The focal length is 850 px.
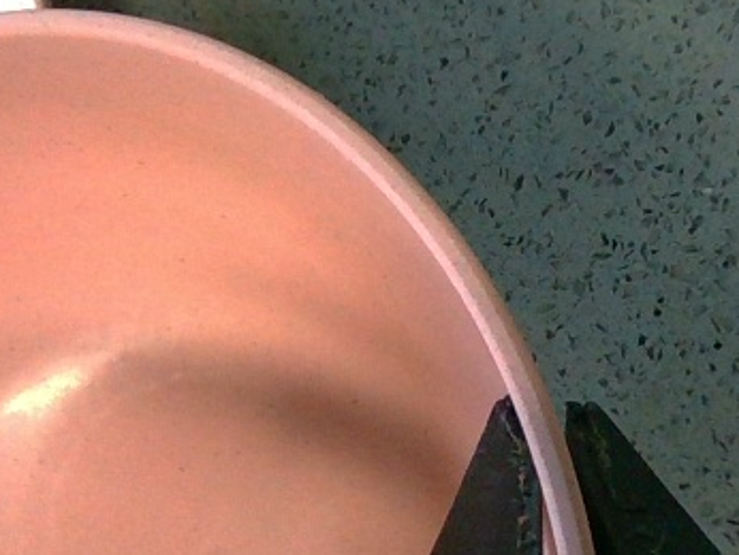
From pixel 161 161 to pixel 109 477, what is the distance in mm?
56

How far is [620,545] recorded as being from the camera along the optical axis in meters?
0.073

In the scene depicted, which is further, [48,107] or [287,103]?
[48,107]

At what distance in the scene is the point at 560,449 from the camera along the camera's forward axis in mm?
79

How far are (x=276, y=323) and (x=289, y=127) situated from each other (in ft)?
0.163

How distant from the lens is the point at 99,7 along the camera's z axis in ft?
0.750

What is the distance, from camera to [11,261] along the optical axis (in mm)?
136

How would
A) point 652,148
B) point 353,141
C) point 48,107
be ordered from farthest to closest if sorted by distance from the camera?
point 652,148 > point 48,107 > point 353,141

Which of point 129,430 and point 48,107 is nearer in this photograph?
point 48,107

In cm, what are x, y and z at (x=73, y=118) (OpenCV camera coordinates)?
(-3.7, -2.0, 11.1)

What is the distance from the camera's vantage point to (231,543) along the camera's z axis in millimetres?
135

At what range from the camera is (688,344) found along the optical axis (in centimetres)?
16.4

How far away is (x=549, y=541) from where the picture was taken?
0.078 metres

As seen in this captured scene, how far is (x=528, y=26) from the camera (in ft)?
0.617

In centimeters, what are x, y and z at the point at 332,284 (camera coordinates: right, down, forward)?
(-0.5, 0.1, 11.9)

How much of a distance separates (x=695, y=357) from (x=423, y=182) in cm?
6.9

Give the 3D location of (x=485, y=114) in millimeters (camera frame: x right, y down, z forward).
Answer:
(26, -37, 188)

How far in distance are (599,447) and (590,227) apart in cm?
9.7

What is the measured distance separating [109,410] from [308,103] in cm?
8.2

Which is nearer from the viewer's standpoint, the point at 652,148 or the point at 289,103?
the point at 289,103

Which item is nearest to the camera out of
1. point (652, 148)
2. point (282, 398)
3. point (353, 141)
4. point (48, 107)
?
point (353, 141)

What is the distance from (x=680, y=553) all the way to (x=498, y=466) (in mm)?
18

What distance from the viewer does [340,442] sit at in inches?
5.12
